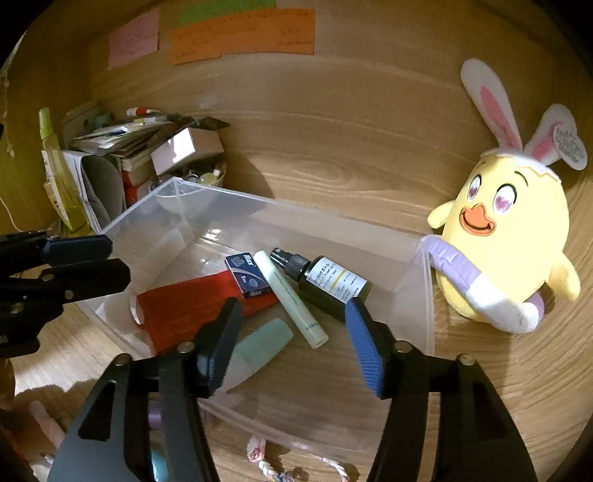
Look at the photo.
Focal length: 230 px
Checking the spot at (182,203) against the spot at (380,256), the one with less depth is the spot at (380,256).
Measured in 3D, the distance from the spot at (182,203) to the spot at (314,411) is 0.24m.
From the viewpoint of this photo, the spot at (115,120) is 0.29m away.
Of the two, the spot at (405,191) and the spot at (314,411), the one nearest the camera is the spot at (314,411).
